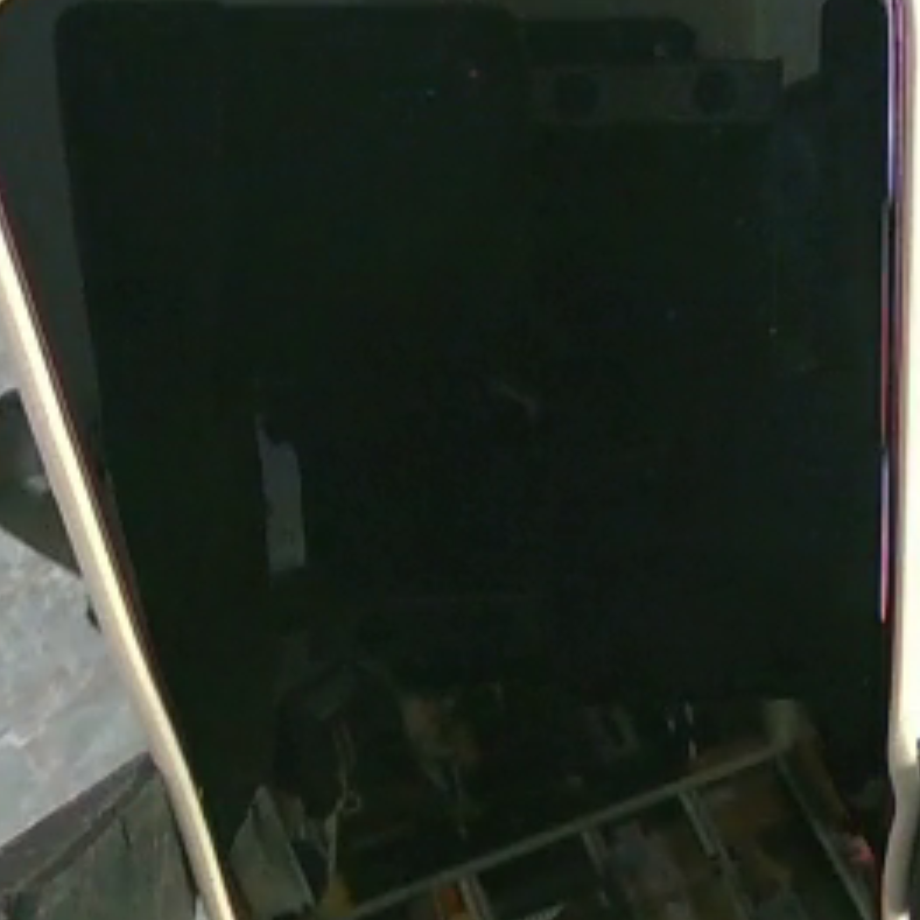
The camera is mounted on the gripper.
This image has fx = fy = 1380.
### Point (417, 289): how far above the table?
14.7 inches

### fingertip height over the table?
14.3 inches

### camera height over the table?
16.4 inches

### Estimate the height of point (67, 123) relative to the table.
13.9 inches

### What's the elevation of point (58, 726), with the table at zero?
0.0 inches

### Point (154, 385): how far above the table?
13.8 inches

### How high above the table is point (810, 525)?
15.7 inches

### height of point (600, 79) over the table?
15.4 inches

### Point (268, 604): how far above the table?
13.8 inches

